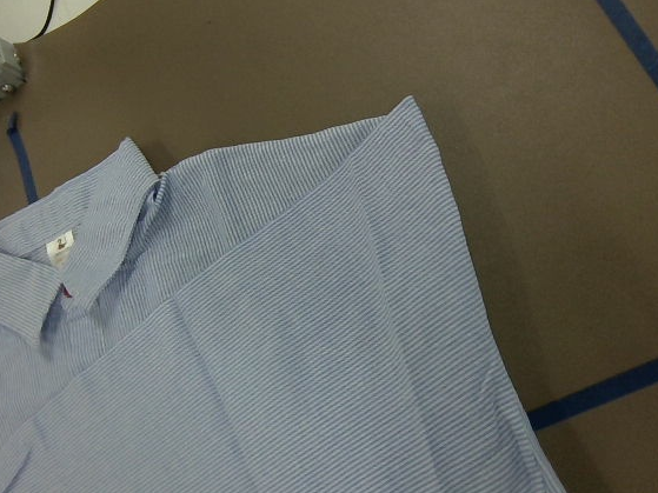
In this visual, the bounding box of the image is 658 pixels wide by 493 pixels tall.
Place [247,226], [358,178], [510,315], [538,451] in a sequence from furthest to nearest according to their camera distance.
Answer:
[247,226], [358,178], [510,315], [538,451]

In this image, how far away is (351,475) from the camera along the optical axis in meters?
0.293

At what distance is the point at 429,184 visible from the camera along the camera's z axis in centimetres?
30.0

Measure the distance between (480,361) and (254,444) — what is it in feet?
0.456

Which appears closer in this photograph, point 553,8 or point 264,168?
point 553,8

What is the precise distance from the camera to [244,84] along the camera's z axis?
1.204 ft

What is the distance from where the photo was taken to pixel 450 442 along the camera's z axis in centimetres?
27.7

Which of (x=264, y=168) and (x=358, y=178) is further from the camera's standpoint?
(x=264, y=168)

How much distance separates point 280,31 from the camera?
1.189 feet

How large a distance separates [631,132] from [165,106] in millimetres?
297

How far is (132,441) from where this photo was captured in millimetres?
350

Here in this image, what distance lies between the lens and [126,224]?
1.202ft

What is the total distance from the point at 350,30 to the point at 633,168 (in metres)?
0.186

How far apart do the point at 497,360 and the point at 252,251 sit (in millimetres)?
159

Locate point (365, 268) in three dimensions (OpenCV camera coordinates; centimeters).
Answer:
(2.1, 1.3, 31.2)

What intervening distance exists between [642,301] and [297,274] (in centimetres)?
18.3

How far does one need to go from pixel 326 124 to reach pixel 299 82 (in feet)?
0.117

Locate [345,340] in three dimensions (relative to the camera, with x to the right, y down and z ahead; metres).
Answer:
(0.009, 0.054, 0.310)

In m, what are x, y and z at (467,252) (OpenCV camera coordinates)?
(0.074, 0.003, 0.288)

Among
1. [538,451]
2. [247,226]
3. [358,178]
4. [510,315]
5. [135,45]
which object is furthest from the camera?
[135,45]

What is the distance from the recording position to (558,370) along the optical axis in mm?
272

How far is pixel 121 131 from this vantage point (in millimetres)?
399

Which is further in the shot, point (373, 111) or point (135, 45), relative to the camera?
point (135, 45)
